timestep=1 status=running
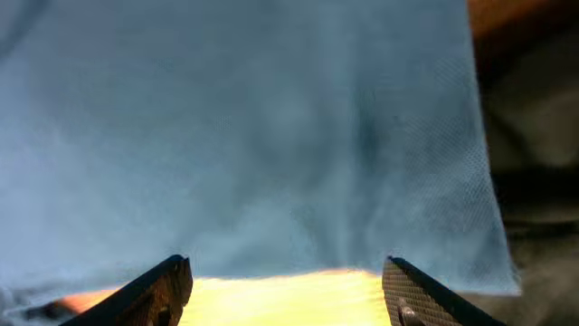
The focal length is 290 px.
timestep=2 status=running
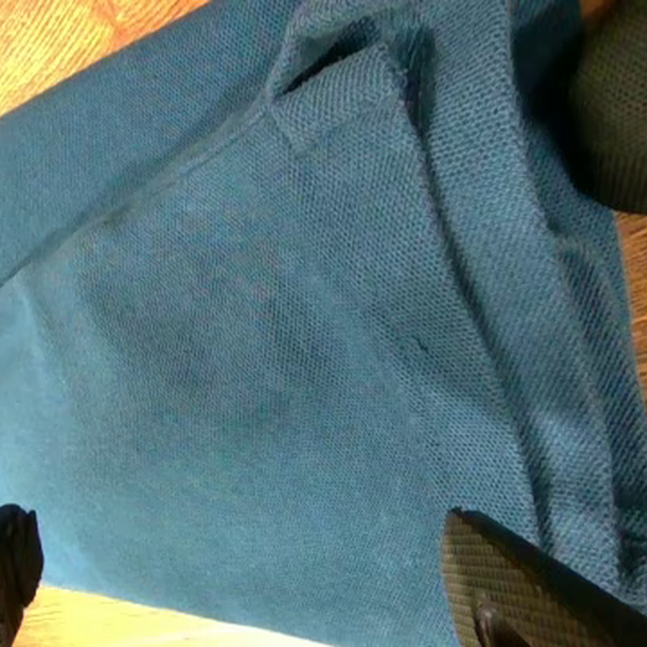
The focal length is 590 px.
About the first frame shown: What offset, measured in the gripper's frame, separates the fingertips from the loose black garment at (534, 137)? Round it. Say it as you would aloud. Three inches right, one inch up, one inch forward
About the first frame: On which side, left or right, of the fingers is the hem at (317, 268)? Right
